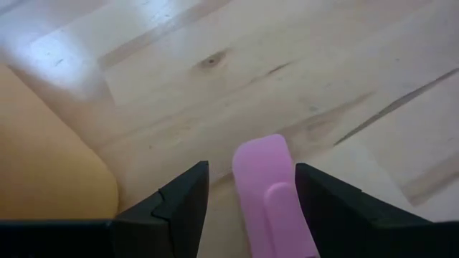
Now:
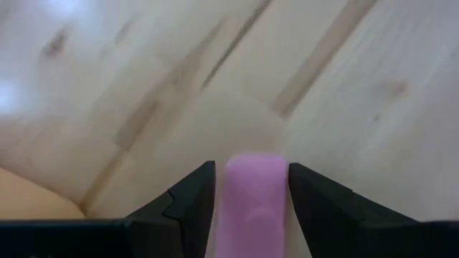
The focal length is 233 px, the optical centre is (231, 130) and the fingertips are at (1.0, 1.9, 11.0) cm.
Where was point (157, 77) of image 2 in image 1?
[294, 119]
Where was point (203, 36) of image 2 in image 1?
[348, 98]
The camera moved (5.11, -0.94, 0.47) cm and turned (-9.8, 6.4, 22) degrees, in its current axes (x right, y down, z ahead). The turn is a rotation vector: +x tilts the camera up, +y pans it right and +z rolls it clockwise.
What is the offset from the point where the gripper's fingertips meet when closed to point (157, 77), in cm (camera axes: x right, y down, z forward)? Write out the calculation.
Same point in image 1: (294, 119)
Lens distortion: small
With the camera's turn undone = (294, 119) rotated by (9.8, -6.4, -22) degrees = (252, 62)
Shift in x = 252 - 157 = 95 px
Pixels from centre = 252 - 231 = 21 px
Depth = (focal length * move right - pixels from centre * move ahead) / shift = (233 * 5.11 - 21 * 0.47) / 95 = (1190.63 - 9.87) / 95 = 1180.76 / 95 = 12.4 cm
Right of the camera = (x - centre x) * depth / focal length = (157 - 231) * 12.4 / 233 = -3.9 cm
Down from the camera = (y - centre y) * depth / focal length = (77 - 130) * 12.4 / 233 = -2.8 cm
From the fingertips = (right, down, depth) - fingertips = (-3.9, -2.8, 12.4) - (1.0, 1.9, 11.0) = (-4.9, -4.7, 1.4) cm
Would closing now pinch that exact spot? no
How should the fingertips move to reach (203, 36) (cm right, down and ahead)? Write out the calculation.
Same point in image 1: (348, 98)
Lens distortion: small
With the camera's turn undone = (348, 98) rotated by (9.8, -6.4, -22) degrees = (295, 22)
Shift in x = 295 - 203 = 92 px
Pixels from centre = 295 - 231 = 64 px
Depth = (focal length * move right - pixels from centre * move ahead) / shift = (233 * 5.11 - 64 * 0.47) / 92 = (1190.63 - 30.08) / 92 = 1160.55 / 92 = 12.6 cm
Right of the camera = (x - centre x) * depth / focal length = (203 - 231) * 12.6 / 233 = -1.5 cm
Down from the camera = (y - centre y) * depth / focal length = (36 - 130) * 12.6 / 233 = -5.1 cm
From the fingertips = (right, down, depth) - fingertips = (-1.5, -5.1, 12.6) - (1.0, 1.9, 11.0) = (-2.5, -7.0, 1.6) cm
Would closing now pinch that exact spot? no
